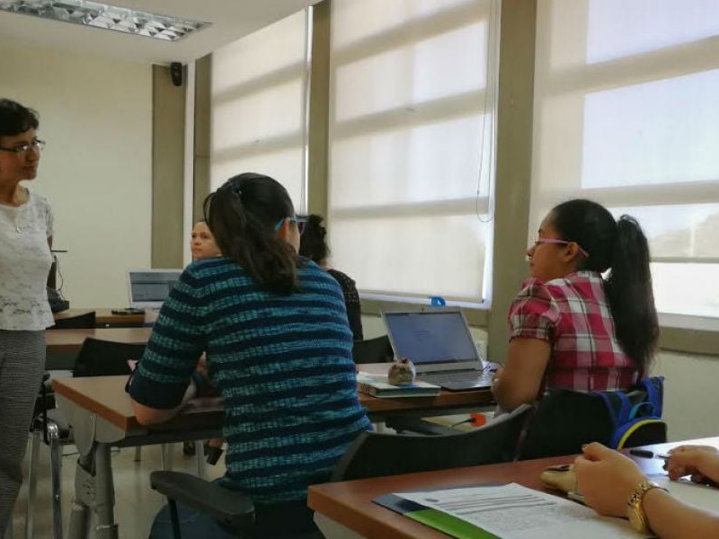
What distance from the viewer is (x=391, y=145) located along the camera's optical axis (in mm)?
5447

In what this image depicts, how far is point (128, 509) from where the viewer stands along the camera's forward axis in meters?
3.30

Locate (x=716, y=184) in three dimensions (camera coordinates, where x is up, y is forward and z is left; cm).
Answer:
(37, 341, -155)

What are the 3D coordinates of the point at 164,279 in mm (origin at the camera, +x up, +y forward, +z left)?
(-62, 4757, 1164)

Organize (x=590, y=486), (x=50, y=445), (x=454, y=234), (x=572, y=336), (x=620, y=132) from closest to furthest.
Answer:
(x=590, y=486)
(x=572, y=336)
(x=50, y=445)
(x=620, y=132)
(x=454, y=234)

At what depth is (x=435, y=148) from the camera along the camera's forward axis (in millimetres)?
5061

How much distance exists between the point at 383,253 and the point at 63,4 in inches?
126

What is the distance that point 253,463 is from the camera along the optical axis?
1561 millimetres

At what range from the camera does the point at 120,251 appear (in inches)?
312

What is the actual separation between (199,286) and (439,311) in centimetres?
126

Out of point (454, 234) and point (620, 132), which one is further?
point (454, 234)

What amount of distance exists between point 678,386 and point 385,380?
180 cm

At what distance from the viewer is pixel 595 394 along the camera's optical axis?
1779 millimetres

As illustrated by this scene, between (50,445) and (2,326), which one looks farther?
(50,445)

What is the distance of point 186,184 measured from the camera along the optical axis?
8242mm

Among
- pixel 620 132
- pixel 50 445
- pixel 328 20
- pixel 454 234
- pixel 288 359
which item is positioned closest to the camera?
pixel 288 359

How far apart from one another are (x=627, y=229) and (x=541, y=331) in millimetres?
456

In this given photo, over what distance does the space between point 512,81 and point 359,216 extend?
175 cm

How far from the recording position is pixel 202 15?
618 cm

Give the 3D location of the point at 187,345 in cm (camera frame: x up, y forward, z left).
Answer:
(-15, 162, 35)

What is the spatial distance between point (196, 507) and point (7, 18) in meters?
6.15

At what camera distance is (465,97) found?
15.8ft

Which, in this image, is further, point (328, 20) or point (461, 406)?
point (328, 20)
